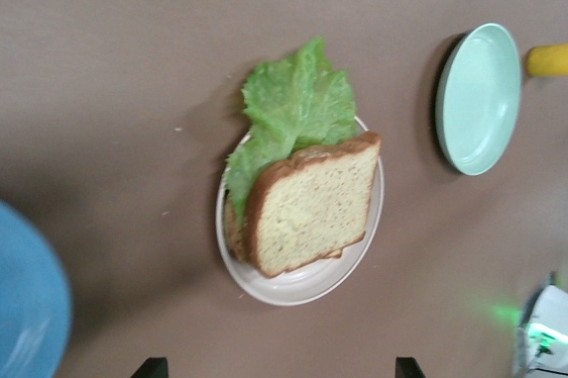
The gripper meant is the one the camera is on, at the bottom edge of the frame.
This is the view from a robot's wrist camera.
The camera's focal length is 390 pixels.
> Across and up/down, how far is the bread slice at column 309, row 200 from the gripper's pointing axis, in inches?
Right: 0.5 inches and up: 2.5 inches
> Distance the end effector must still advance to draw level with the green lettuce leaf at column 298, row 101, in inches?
6.6 inches
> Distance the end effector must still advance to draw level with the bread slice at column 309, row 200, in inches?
6.7 inches
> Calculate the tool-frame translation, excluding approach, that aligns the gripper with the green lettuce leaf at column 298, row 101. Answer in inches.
Right: 0.1 inches and up: 5.8 inches
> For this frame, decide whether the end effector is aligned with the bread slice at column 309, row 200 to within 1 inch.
No
